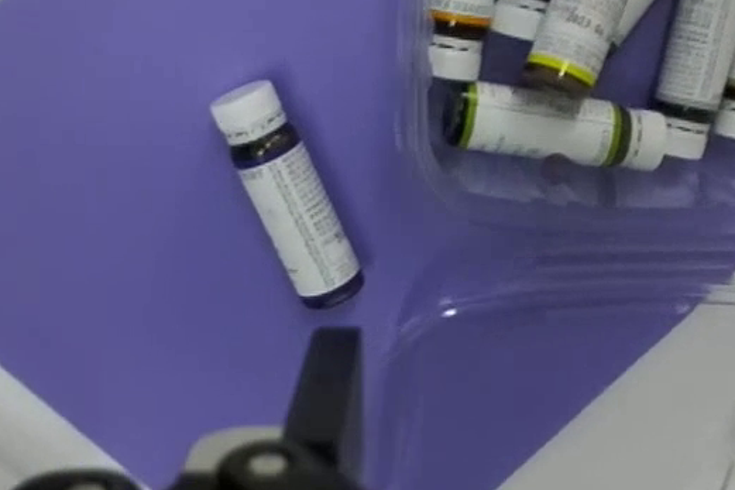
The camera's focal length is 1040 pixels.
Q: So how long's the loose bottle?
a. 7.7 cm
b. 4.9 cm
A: a. 7.7 cm
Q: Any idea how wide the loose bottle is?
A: 2.4 cm
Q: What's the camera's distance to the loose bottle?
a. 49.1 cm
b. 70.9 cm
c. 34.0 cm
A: c. 34.0 cm
